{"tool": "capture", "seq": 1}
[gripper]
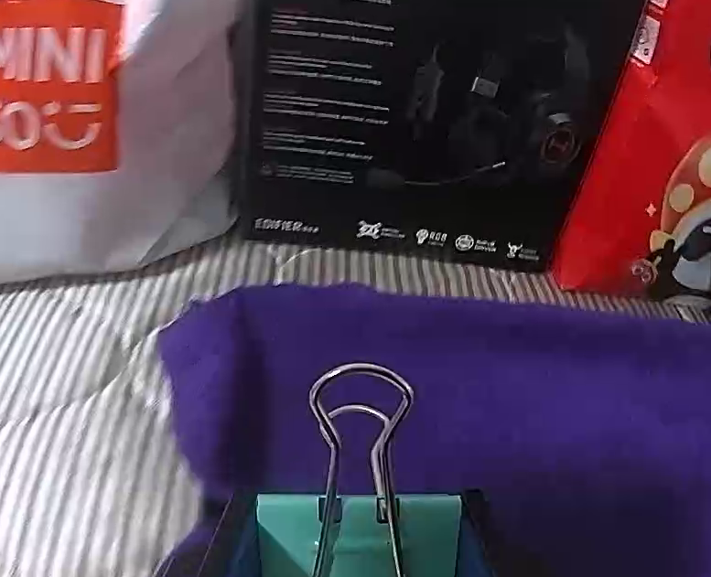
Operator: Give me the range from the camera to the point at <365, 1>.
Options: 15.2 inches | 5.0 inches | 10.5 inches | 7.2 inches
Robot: 10.5 inches
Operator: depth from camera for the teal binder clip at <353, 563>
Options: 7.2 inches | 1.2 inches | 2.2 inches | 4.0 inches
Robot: 4.0 inches
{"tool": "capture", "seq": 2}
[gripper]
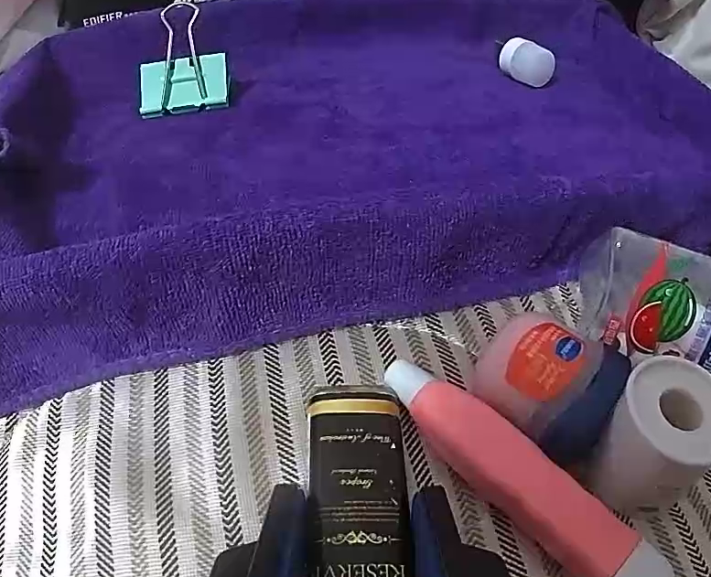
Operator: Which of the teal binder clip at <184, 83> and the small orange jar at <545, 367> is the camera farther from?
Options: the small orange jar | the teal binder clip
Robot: the teal binder clip
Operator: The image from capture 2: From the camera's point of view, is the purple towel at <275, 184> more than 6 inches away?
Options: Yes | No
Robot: Yes
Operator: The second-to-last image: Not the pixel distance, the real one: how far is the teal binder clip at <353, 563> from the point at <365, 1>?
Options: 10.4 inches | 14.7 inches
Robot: 10.4 inches
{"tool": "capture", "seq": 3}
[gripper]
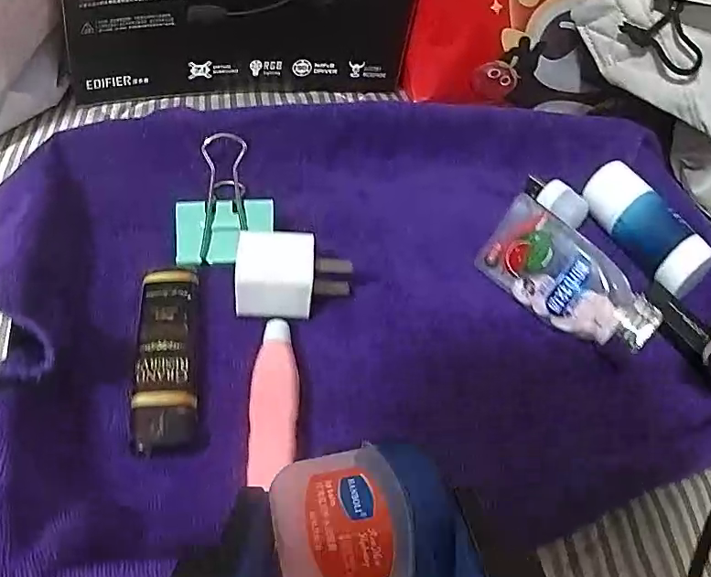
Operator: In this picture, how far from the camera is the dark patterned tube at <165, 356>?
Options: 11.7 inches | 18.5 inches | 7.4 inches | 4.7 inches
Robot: 7.4 inches
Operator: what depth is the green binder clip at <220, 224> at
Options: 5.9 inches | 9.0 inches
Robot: 9.0 inches
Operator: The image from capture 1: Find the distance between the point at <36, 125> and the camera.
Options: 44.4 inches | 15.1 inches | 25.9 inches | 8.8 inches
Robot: 8.8 inches
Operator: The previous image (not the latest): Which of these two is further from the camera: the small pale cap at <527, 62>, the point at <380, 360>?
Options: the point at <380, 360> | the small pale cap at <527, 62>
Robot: the small pale cap at <527, 62>
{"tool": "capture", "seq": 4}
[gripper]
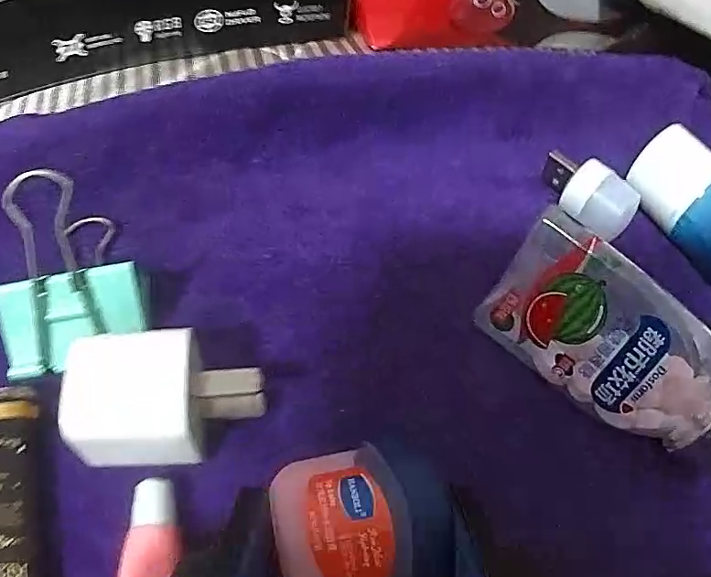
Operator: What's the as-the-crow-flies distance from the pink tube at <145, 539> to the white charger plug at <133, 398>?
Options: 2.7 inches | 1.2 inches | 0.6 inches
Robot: 1.2 inches
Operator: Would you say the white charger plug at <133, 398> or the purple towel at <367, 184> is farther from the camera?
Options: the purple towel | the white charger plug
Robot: the purple towel
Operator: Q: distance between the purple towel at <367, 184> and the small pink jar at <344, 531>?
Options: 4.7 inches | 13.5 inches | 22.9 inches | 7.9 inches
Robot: 4.7 inches
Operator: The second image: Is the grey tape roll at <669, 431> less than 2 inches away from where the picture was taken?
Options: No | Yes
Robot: No
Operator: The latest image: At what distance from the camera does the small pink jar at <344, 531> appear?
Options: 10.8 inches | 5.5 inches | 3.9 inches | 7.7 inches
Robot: 3.9 inches
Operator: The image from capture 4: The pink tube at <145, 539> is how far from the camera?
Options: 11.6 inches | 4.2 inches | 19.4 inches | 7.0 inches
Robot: 4.2 inches
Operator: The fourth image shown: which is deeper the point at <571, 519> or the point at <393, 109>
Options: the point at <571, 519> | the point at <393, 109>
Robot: the point at <393, 109>
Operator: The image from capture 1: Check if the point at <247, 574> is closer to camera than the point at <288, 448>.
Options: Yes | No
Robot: Yes
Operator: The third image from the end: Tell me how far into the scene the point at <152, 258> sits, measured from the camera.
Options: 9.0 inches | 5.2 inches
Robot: 5.2 inches
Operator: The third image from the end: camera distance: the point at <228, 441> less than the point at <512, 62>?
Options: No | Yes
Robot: Yes
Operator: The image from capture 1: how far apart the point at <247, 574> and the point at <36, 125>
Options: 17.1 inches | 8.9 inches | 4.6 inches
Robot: 8.9 inches
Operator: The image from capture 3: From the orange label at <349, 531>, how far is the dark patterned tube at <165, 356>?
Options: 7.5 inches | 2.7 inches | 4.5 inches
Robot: 4.5 inches
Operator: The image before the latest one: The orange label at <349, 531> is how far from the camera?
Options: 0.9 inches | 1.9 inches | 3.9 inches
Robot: 3.9 inches
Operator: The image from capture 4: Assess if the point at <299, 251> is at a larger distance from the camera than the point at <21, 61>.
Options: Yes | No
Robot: No
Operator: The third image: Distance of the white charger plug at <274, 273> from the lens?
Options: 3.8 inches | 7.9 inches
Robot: 7.9 inches
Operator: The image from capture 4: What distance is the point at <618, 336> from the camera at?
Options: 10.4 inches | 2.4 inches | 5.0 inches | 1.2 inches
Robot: 5.0 inches
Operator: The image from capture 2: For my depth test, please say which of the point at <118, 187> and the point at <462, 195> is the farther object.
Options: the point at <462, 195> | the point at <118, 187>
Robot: the point at <118, 187>
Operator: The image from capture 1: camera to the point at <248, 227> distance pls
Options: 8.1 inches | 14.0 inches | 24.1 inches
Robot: 14.0 inches
